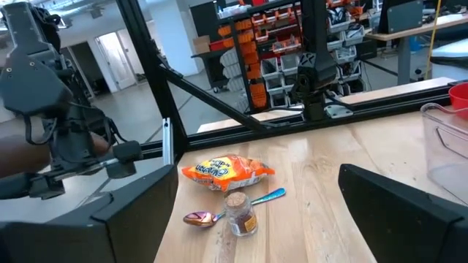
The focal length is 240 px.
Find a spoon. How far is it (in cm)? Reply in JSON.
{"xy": [203, 219], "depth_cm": 37.2}
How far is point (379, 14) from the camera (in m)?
1.892
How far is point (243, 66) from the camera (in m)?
2.576
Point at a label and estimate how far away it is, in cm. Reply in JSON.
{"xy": [251, 223], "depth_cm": 33.3}
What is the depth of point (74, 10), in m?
4.431
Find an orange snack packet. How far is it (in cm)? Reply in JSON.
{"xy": [229, 172], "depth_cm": 40.7}
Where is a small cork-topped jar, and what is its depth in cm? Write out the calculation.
Position in the image: (238, 204)
Edges: (233, 192), (247, 234)
Size in the image = sqrt((247 - 233)**2 + (234 - 192)**2) = 44 px
Physical size ~ 6.1 cm
Depth = focal length * physical size / size in the image = 240 * 6.1 / 44 = 33.3 cm
